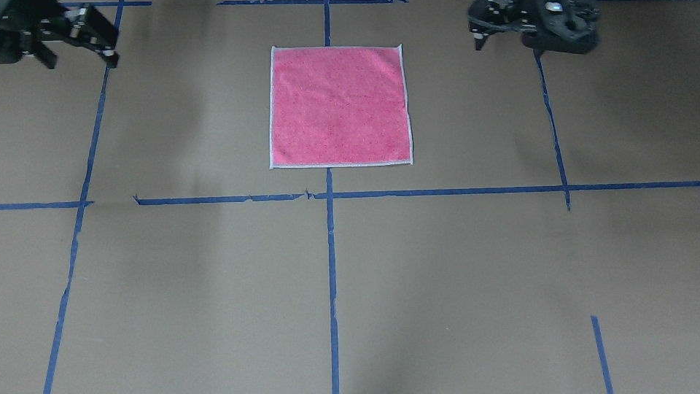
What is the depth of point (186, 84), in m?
0.915
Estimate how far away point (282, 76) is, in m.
0.920
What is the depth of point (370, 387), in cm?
72.2
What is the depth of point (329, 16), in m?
0.978
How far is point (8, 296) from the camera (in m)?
0.753
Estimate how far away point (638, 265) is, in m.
0.811
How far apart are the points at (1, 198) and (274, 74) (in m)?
0.483
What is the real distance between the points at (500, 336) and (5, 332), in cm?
72.8
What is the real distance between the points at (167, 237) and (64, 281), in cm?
15.6
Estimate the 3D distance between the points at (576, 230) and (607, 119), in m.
0.226
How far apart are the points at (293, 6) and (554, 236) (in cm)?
63.6
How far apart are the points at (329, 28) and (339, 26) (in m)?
0.019
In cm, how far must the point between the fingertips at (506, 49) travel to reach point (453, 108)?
18.7
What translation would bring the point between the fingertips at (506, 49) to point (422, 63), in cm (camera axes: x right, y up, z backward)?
-10.2, 0.7, -19.9
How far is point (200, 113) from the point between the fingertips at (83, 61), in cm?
23.0
